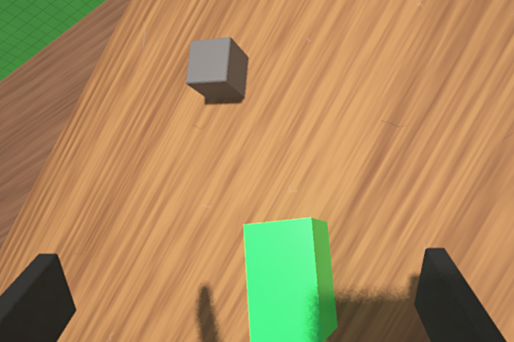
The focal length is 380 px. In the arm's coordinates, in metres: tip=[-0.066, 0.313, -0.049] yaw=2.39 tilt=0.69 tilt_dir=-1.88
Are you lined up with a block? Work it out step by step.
Block: pixel (289, 281)
Going straight down, the gripper lands at: (294, 267)
Gap right in the image ≈ -0.002 m
Gap up in the image ≈ -0.006 m
Image right, in the arm's axes = (cos(yaw), sin(yaw)) = (cos(2.39), sin(2.39)) = (-0.731, 0.683)
Image up, in the arm's axes = (-sin(yaw), cos(yaw)) = (-0.683, -0.731)
Move = gap right × image right + gap up × image up = -0.002 × (-0.731, 0.683) + (-0.006) × (-0.683, -0.731) = (0.006, 0.003) m
Goal = tip + move = (-0.066, 0.313) + (0.006, 0.003) = (-0.060, 0.316) m
Length of the move = √(0.006² + 0.003²) = 0.007 m
Lined up (within 0.02 m)? 0.007 < 0.02, so yes
